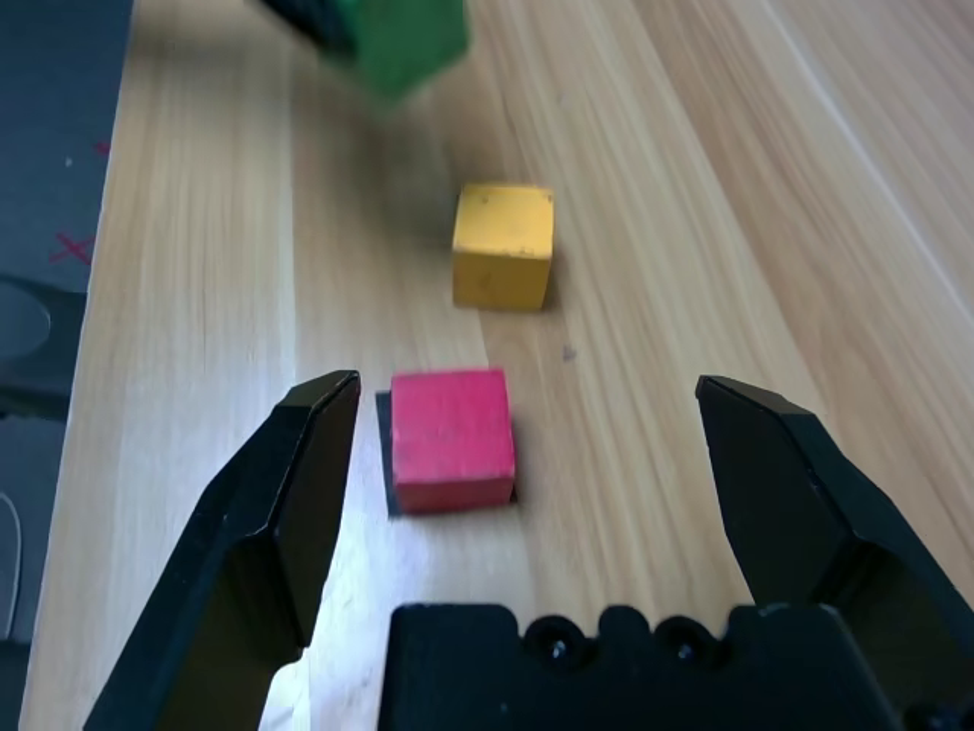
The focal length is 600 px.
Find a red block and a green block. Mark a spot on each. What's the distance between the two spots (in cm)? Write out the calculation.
Red block: at (451, 418), depth ≈ 20.4 cm
Green block: at (407, 38), depth ≈ 18.7 cm
Difference across the image ≈ 12.1 cm
Depth difference = 20.4 - 18.7 = 1.7 cm
Straight-line distance = √(difference across the image² + depth difference²) = √(12.1² + 1.7²) = 12.2 cm
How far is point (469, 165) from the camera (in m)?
0.305
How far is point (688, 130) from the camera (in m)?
0.321
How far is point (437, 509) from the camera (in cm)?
21.7
